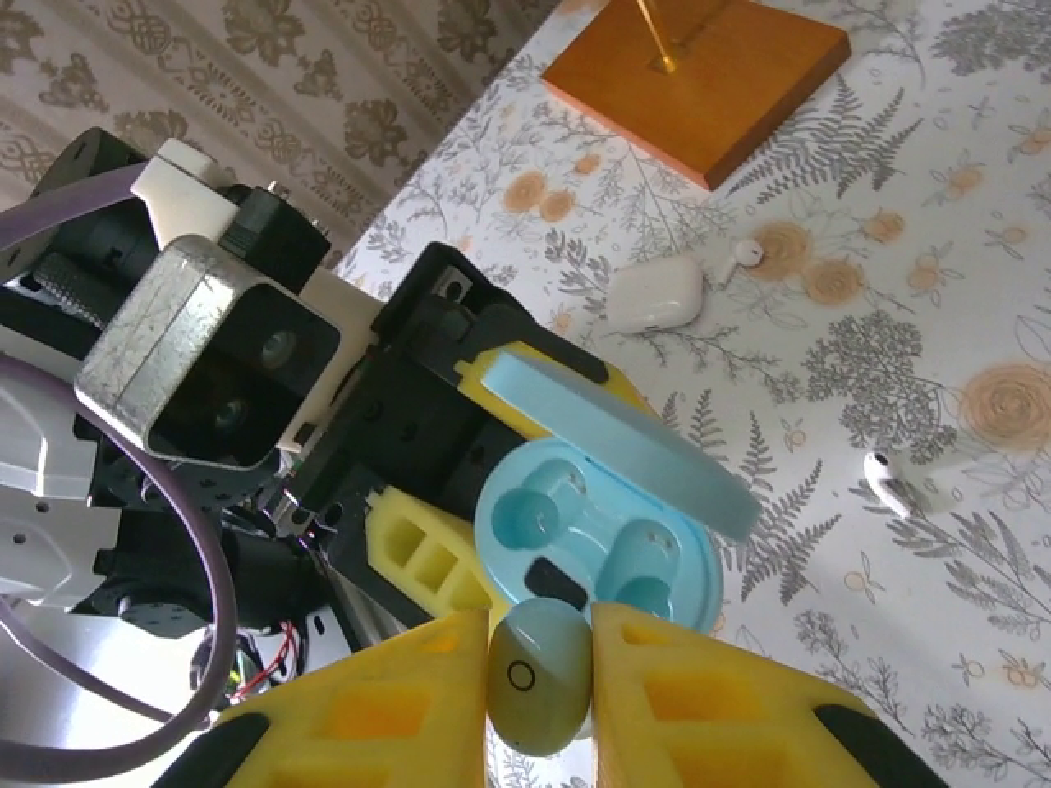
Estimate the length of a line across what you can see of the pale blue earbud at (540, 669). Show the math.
Physical size ≈ 2.0 cm
Edge pixels: (540, 598), (540, 755)
Apparent size = 755 - 598 = 157 px
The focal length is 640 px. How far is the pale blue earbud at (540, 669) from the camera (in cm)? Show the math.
Distance = focal length × physical size / apparent size = 640 × 2.0 / 157 = 8.2 cm
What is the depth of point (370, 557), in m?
0.160
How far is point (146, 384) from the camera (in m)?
0.123
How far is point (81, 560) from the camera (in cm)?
32.4
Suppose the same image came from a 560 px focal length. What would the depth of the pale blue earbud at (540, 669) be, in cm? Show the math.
Distance = focal length × physical size / apparent size = 560 × 2.0 / 157 = 7.1 cm
